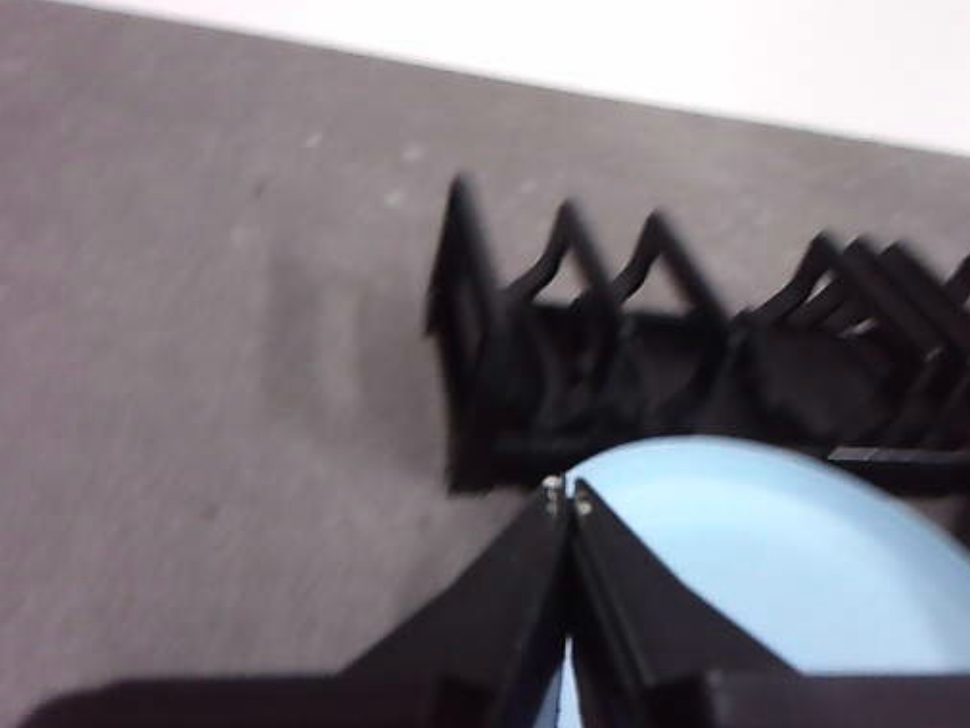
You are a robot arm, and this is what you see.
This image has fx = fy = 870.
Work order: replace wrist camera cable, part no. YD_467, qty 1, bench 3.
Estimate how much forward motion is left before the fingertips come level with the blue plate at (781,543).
Ignoring sideways offset, the blue plate at (781,543) is ahead of the fingertips along the tool axis by 19.1 cm.

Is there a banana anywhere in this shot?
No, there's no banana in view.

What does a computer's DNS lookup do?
It translates a domain name into an IP address.

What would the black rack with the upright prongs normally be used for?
It's normally used for holding dishes upright, such as while they dry.

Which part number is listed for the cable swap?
YD_467

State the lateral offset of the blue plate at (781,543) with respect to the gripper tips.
With respect to the gripper tips, the lateral displacement of the blue plate at (781,543) is 8.8 cm to the right.

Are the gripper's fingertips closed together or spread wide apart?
The fingertips are closed together.

